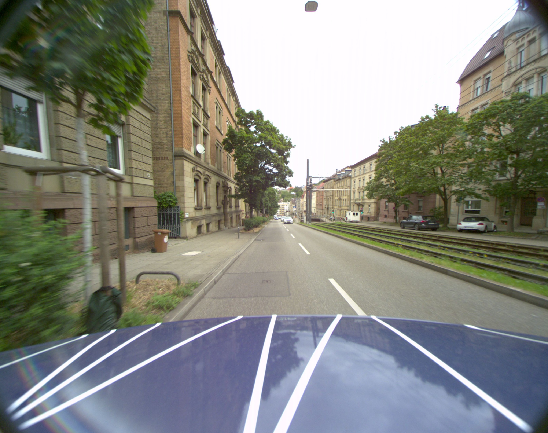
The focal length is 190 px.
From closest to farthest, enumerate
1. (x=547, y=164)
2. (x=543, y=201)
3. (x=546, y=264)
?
(x=546, y=264) < (x=547, y=164) < (x=543, y=201)

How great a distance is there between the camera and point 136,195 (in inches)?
287

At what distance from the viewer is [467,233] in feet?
55.5

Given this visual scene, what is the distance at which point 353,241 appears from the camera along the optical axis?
410 inches

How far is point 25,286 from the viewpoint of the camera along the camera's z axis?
132cm

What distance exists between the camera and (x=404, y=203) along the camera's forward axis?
28.7 meters

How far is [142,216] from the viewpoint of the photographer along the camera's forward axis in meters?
7.54

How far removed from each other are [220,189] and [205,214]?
4533 millimetres

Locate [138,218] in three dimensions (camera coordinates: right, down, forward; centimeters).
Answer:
(-513, 8, 732)

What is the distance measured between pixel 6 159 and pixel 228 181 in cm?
1738

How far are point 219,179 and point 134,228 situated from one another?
38.0 feet

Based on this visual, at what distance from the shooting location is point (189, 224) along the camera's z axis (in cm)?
1156

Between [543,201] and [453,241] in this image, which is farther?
[543,201]

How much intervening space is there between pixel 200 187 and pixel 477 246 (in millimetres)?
16126

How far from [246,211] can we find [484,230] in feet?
93.3

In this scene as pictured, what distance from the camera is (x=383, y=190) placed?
2948cm

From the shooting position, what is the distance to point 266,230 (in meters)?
22.3

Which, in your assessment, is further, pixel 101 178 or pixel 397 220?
pixel 397 220

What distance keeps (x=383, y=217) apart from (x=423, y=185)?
25290mm

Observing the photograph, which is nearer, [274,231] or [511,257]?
[511,257]

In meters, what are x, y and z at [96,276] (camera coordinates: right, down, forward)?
(-1.90, 0.65, 2.06)

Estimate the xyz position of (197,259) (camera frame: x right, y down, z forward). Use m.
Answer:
(-2.82, 1.59, 7.06)

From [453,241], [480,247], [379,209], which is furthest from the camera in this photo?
[379,209]
